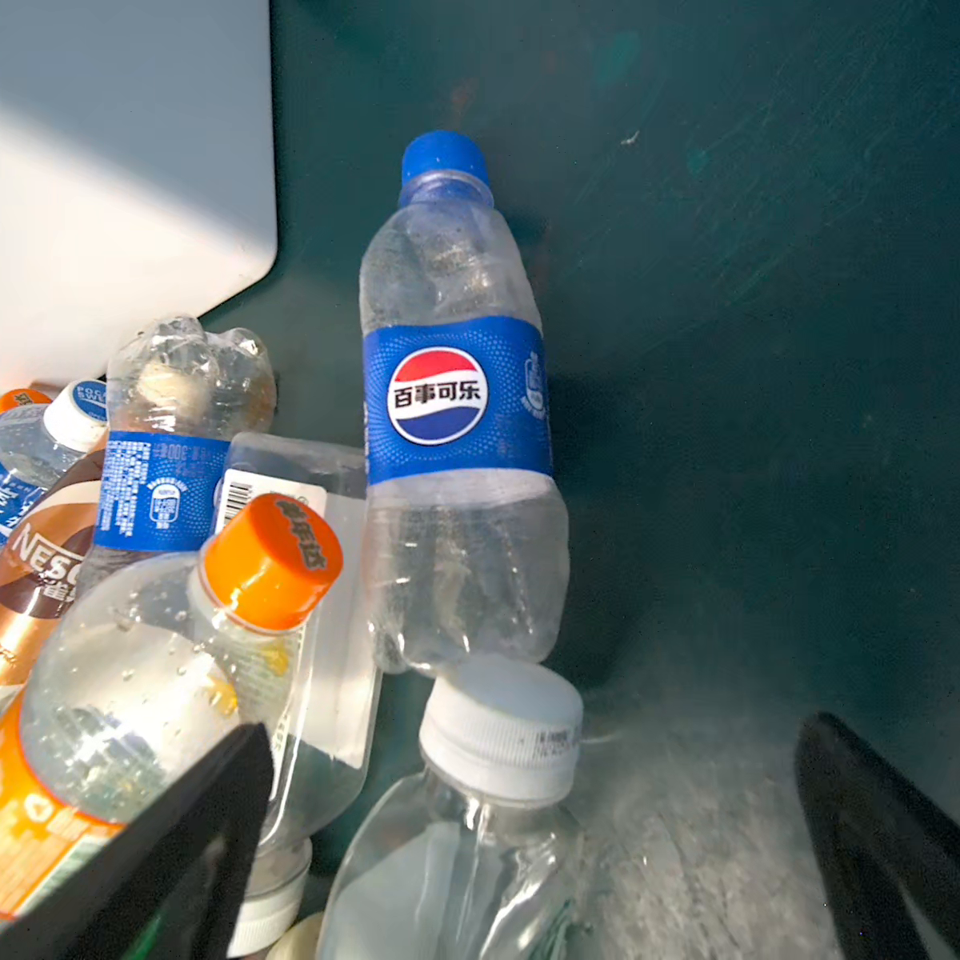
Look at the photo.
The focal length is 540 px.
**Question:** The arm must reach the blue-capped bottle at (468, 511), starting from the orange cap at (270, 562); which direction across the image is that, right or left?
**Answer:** Right.

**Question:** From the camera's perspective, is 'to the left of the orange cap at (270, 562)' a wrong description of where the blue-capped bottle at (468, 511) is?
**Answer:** Yes.

